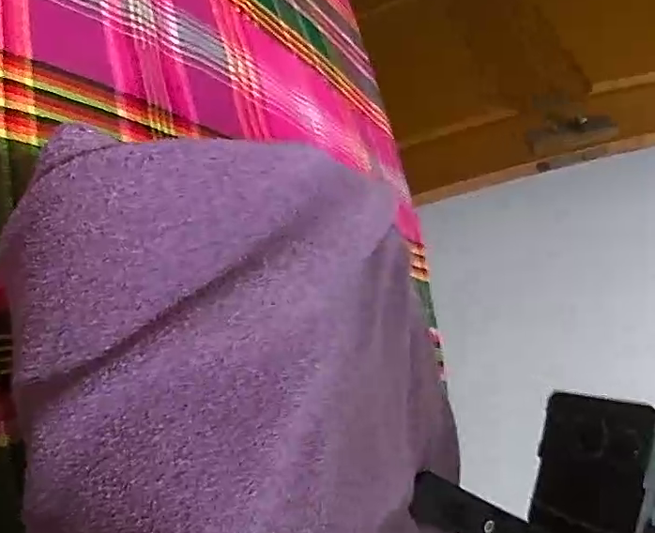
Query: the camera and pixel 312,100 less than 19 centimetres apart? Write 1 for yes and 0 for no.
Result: 0
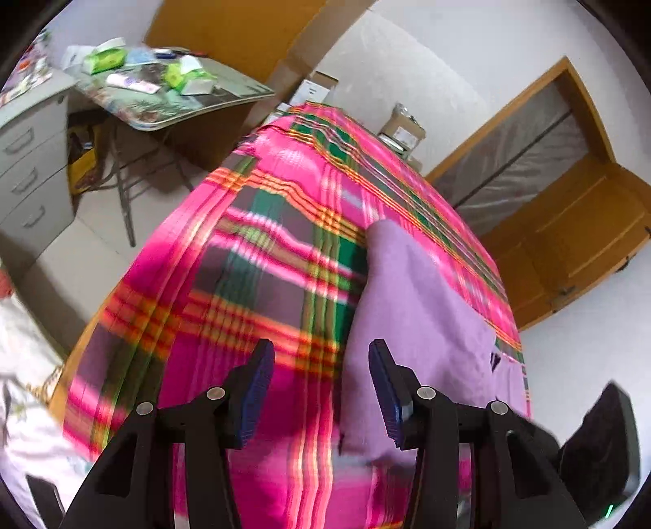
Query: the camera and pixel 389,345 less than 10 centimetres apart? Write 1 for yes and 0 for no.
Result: 0
